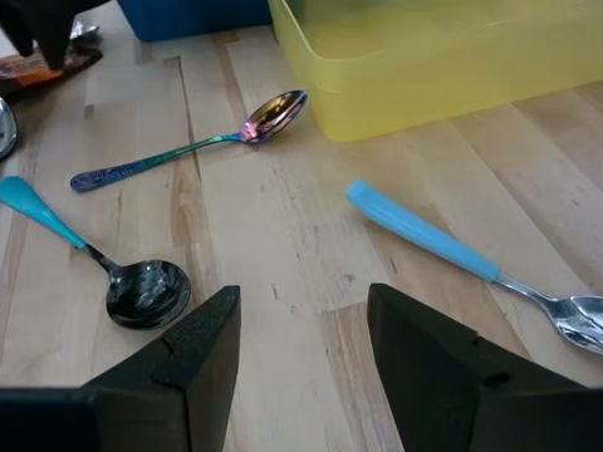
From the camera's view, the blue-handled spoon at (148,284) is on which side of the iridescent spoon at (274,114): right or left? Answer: left
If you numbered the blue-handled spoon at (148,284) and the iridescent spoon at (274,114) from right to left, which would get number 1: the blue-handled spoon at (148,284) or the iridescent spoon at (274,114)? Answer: the iridescent spoon
